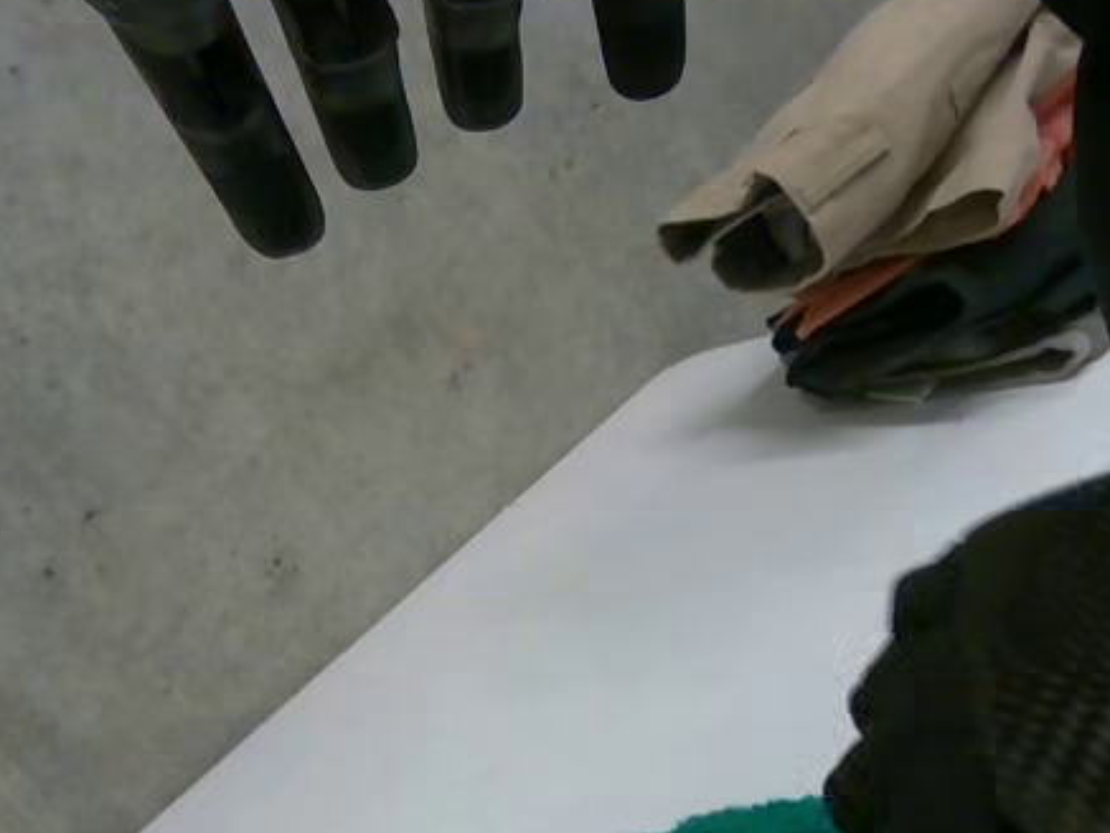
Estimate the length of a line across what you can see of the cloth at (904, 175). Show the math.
Real size ≈ 12.4 cm
Opposite edges: (811, 82), (969, 240)
Apparent size = √((969 - 811)² + (240 - 82)²) = 223 px
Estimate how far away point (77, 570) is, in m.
0.57
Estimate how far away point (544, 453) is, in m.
0.84
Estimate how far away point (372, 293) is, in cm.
73.6
